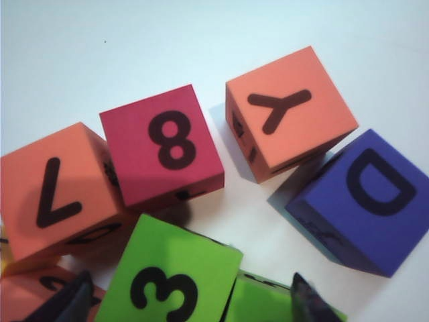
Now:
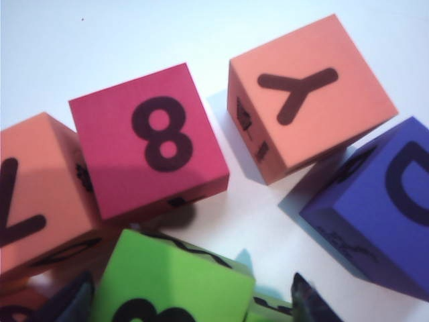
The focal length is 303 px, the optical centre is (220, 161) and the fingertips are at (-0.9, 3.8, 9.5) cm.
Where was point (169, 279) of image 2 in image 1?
[176, 252]
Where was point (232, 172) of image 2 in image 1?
[227, 171]
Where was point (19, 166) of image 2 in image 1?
[61, 163]
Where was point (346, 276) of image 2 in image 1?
[323, 259]
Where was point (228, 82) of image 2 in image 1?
[226, 99]
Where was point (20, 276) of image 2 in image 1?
[57, 251]
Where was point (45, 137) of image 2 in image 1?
[81, 141]
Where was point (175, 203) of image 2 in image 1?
[182, 196]
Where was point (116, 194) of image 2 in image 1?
[136, 186]
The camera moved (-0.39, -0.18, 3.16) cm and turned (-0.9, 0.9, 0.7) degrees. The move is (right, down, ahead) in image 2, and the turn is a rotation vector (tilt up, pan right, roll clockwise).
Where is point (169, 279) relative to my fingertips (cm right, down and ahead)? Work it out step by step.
In image 1: (176, 252)
Lens distortion: small
With the camera's turn undone = (176, 252) rotated by (0.9, -0.9, -0.7) degrees = (172, 248)
Disparity in y = 248 - 279 = -31 px
Pixels from centre = 248 - 161 = 87 px
Depth = (focal length * move down - pixels from centre * move ahead) / disparity = (303 * (-0.18) - 87 * 3.16) / (-31) = (-54.54 - 274.92) / (-31) = -329.46 / (-31) = 10.6 cm
Right of the camera = (x - centre x) * depth / focal length = (169 - 220) * 10.6 / 303 = -1.8 cm
Down from the camera = (y - centre y) * depth / focal length = (279 - 161) * 10.6 / 303 = 4.1 cm
Offset = (right, down, depth) - fingertips = (-1.8, 4.1, 10.6) - (-0.9, 3.8, 9.5) = (-0.9, 0.3, 1.1) cm
Between the fingers? maybe
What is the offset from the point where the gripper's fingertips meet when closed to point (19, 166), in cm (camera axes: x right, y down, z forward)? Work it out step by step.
In image 1: (61, 163)
Lens distortion: small
With the camera's turn undone = (61, 163) rotated by (0.9, -0.9, -0.7) degrees = (55, 160)
Disparity in x = 55 - 19 = 36 px
Pixels from centre = 55 - 220 = -165 px
Depth = (focal length * move right - pixels from centre * move ahead) / disparity = (303 * (-0.39) - (-165) * 3.16) / 36 = (-118.17 - (-521.4)) / 36 = 403.23 / 36 = 11.2 cm
Right of the camera = (x - centre x) * depth / focal length = (19 - 220) * 11.2 / 303 = -7.4 cm
Down from the camera = (y - centre y) * depth / focal length = (166 - 161) * 11.2 / 303 = 0.2 cm
Offset = (right, down, depth) - fingertips = (-7.4, 0.2, 11.2) - (-0.9, 3.8, 9.5) = (-6.5, -3.6, 1.7) cm
Between the fingers? no
